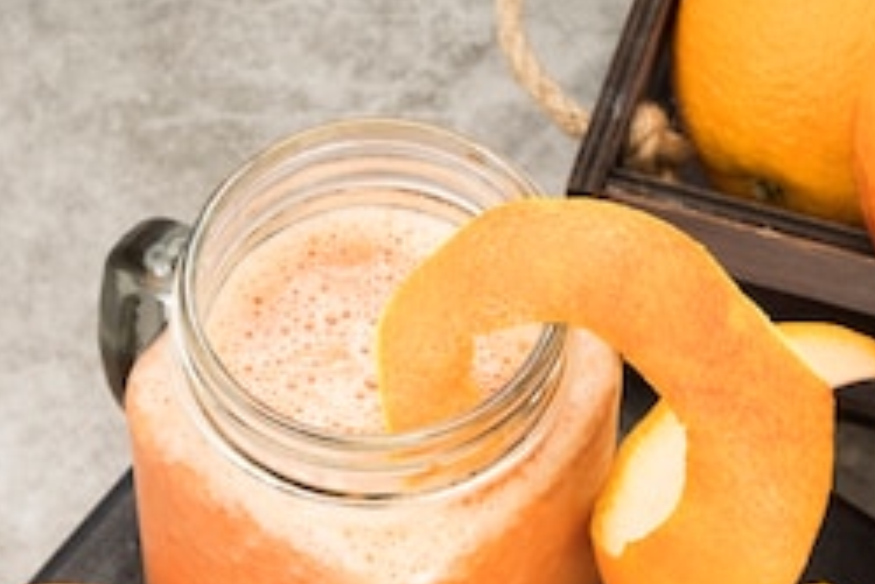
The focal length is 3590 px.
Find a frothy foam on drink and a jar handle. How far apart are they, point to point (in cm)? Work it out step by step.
Frothy foam on drink: pixel (334, 316), depth ≈ 68.3 cm
Jar handle: pixel (138, 295), depth ≈ 69.7 cm
Difference across the image ≈ 3.7 cm
Depth difference = 69.7 − 68.3 = 1.4 cm
Total distance = √(difference across the image² + depth difference²) = √(3.7² + 1.4²) = 4.0 cm
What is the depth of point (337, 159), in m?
0.684
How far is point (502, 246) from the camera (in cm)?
61.5
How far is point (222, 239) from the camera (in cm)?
67.3
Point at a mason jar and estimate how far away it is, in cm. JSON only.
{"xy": [316, 477], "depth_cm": 65.5}
